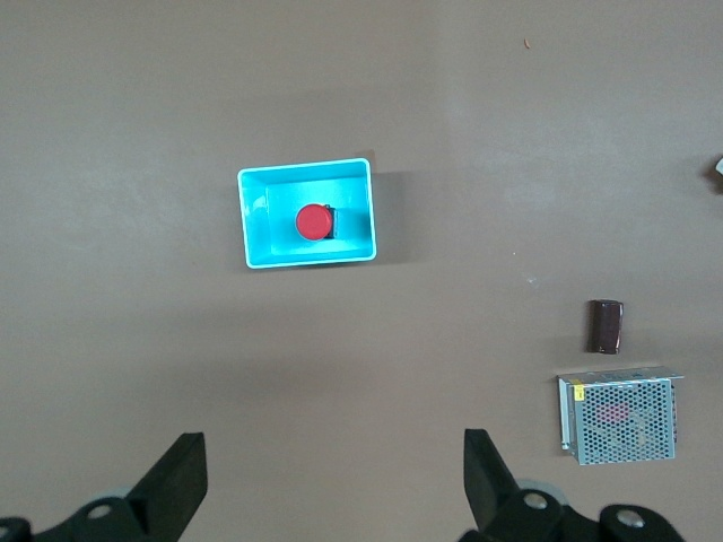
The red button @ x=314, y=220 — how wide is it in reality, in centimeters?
Just about 3.9 cm.
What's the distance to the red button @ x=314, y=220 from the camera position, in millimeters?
Estimated at 464 mm.
